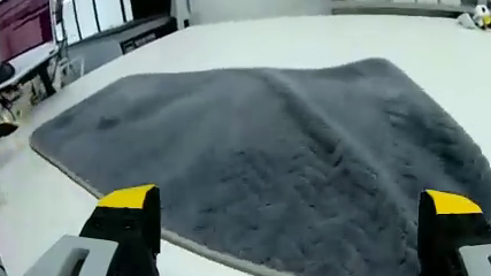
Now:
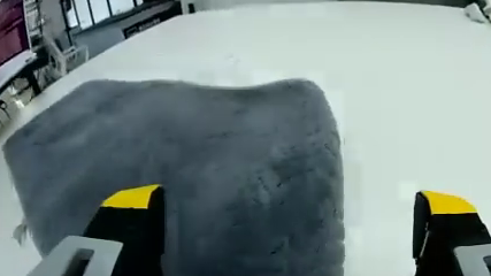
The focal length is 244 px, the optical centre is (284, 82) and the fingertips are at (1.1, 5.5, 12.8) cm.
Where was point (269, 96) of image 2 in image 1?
[362, 71]
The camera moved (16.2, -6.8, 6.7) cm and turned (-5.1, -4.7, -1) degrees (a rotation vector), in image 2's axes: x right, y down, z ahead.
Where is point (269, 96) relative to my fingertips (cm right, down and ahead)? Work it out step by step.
In image 1: (362, 71)
Lens distortion: small
Without the rotation = (362, 71) rotated by (5.1, 4.7, 1) degrees = (386, 50)
Parallax in x = 386 − 269 = 117 px
Pixels from centre = 386 − 284 = 102 px
Depth = (focal length × move right − pixels from centre × move ahead) / parallax = (244 × 16.2 − 102 × 6.7) / 117 = (3952.8 − 683.4) / 117 = 3269.4 / 117 = 27.9 cm
Right of the camera = (x − centre x) × depth / focal length = (269 − 284) × 27.9 / 244 = -1.7 cm
Down from the camera = (y − centre y) × depth / focal length = (96 − 82) × 27.9 / 244 = 1.6 cm
From the fingertips = (right, down, depth) − fingertips = (-1.7, 1.6, 27.9) − (1.1, 5.5, 12.8) = (-2.8, -3.9, 15.1) cm
Between the fingers? no
